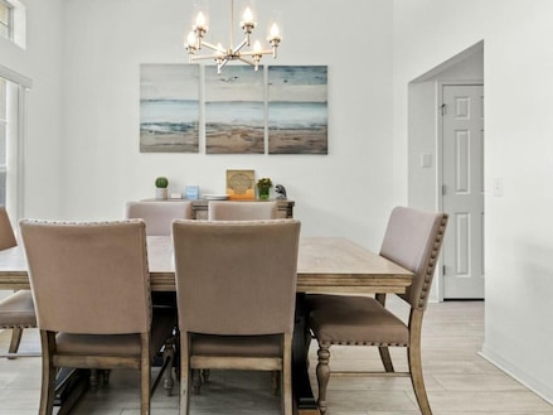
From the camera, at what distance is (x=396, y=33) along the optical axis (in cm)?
399

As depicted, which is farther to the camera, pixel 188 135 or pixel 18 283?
pixel 188 135

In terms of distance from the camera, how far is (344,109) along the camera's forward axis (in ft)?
13.1

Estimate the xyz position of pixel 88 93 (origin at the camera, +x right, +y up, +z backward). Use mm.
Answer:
(-1878, 1135, -3719)

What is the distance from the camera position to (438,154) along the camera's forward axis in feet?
12.3

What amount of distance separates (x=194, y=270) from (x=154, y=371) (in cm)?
120

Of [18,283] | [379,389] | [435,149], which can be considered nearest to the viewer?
[18,283]

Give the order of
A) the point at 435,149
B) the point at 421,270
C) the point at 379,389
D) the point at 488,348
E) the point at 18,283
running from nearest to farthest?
the point at 18,283
the point at 421,270
the point at 379,389
the point at 488,348
the point at 435,149

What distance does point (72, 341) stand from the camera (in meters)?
1.48

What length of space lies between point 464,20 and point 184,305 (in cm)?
270

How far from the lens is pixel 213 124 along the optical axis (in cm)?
383

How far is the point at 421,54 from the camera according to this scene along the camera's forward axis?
3.47 metres

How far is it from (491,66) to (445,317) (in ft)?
6.27

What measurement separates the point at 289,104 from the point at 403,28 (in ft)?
4.13

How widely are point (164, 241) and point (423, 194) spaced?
2502mm

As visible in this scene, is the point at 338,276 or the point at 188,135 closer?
the point at 338,276

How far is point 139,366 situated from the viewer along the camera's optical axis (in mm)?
1482

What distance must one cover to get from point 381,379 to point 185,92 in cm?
296

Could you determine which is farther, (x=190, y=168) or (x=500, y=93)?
(x=190, y=168)

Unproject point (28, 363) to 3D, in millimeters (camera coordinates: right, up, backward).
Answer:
(-1462, -920, -2208)

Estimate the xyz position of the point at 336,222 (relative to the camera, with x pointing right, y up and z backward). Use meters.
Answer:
(0.59, -0.14, -4.04)

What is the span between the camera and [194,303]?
1.42 m

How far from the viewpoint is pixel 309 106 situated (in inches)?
155
